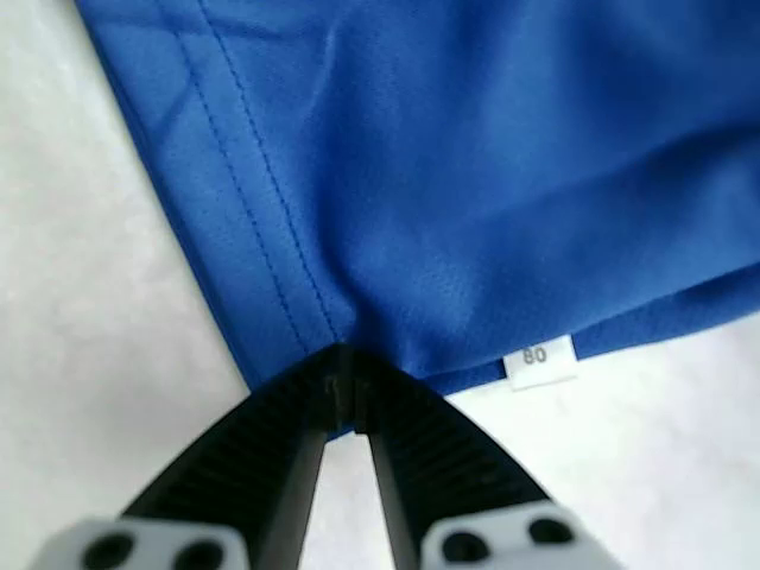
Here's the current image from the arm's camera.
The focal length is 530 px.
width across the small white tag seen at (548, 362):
1.5 cm
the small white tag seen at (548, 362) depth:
11.5 cm
